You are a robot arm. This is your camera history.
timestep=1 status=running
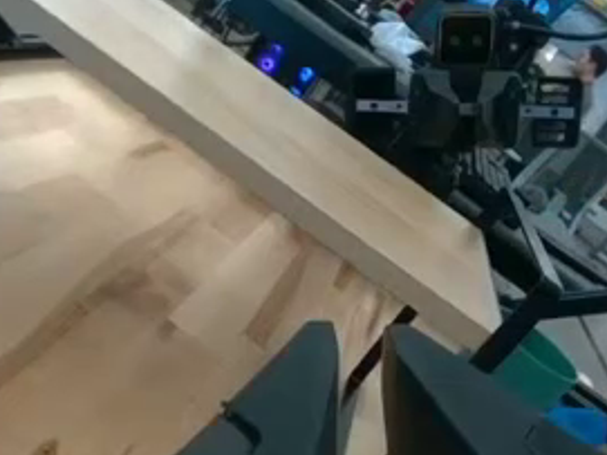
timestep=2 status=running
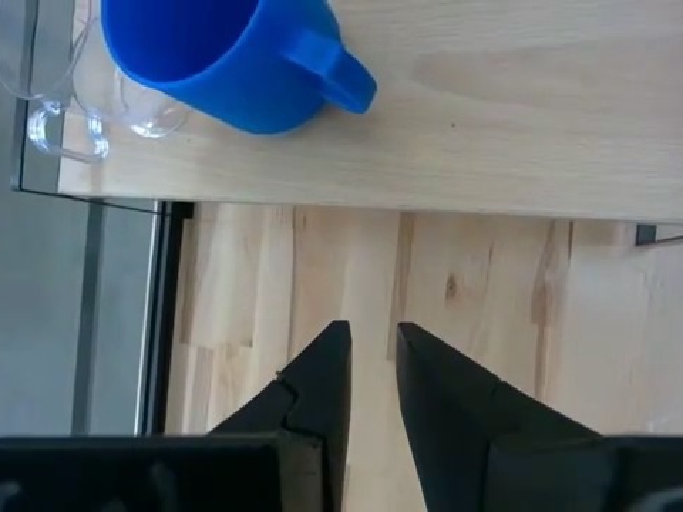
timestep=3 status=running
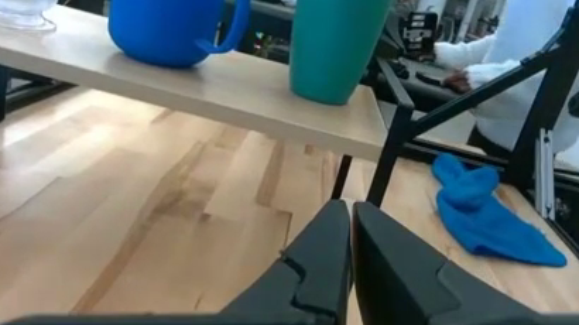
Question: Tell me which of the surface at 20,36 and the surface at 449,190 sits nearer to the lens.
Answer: Pretty sure it's the surface at 20,36.

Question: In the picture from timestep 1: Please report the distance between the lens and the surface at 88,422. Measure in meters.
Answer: 0.403 m.

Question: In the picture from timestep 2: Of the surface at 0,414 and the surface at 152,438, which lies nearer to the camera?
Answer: Pretty sure it's the surface at 152,438.

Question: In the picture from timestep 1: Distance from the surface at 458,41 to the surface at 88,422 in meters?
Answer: They're about 0.392 m apart.

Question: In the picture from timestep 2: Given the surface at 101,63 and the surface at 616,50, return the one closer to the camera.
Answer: The surface at 616,50 is nearer.

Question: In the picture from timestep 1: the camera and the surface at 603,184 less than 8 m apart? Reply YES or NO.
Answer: YES

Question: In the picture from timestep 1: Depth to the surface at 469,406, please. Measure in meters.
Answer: 0.076 m.

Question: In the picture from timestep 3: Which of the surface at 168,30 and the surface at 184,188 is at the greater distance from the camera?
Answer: My answer is the surface at 184,188.

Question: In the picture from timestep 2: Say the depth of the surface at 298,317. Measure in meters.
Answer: 0.418 m, roughly.

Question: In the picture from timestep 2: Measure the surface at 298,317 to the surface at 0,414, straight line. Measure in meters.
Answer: roughly 2.061 m

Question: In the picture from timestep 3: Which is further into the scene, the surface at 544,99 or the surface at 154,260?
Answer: The surface at 544,99, by depth.

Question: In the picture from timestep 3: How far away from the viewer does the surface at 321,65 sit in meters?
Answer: 0.369 m from the camera.

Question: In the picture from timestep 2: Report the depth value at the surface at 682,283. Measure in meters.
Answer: Approximately 0.314 m.

